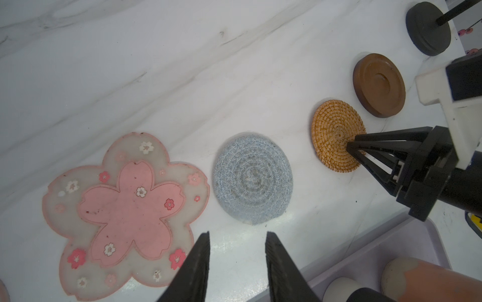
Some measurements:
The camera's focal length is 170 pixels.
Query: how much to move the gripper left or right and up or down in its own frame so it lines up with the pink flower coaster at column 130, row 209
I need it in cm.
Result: left by 11.4 cm, then down by 4.7 cm
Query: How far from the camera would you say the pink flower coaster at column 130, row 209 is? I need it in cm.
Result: 17.8 cm
